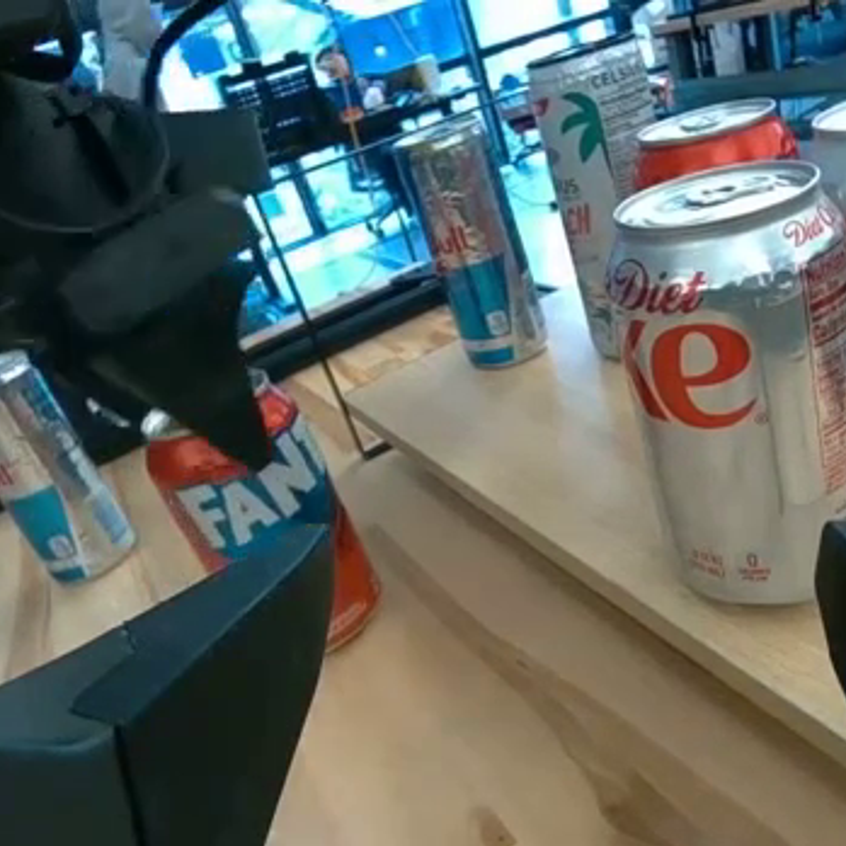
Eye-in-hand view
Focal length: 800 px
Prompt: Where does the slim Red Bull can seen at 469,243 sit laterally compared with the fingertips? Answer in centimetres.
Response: left by 3.9

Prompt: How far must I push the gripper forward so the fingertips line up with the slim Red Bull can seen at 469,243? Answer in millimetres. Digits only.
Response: 355

